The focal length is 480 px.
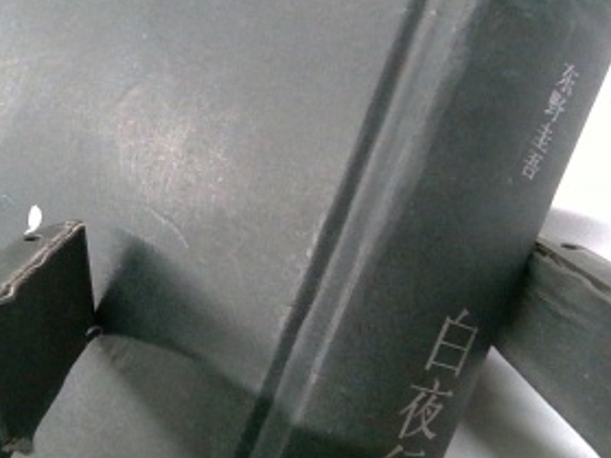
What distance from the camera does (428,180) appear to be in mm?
62

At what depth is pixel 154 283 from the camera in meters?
0.081

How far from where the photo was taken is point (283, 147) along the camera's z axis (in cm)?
7.0

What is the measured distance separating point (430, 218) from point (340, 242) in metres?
0.012

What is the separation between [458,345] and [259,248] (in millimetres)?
33

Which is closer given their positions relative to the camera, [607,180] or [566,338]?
[566,338]

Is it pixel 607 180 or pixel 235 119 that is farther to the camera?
pixel 607 180

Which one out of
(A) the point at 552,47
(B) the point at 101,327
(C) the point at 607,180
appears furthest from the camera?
(C) the point at 607,180

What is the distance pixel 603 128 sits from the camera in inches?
5.85

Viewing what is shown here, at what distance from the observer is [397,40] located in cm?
6.3

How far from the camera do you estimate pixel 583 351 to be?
73 millimetres

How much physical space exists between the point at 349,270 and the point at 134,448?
50mm

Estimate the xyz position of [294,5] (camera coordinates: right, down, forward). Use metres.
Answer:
(-0.002, -0.034, 0.072)

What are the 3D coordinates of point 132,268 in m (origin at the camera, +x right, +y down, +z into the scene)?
(-0.032, 0.007, 0.084)

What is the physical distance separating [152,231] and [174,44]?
3.4 centimetres

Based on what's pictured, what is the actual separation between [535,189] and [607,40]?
2.2cm

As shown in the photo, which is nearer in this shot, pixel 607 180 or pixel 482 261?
pixel 482 261

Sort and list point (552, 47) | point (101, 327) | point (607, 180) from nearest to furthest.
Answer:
point (552, 47) → point (101, 327) → point (607, 180)

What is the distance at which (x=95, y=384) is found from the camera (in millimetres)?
85

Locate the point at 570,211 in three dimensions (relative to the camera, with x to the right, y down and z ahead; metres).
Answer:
(0.073, -0.005, 0.140)

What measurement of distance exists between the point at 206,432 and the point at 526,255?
0.056 meters

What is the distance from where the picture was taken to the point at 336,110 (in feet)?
0.218

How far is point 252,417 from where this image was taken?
0.220 ft
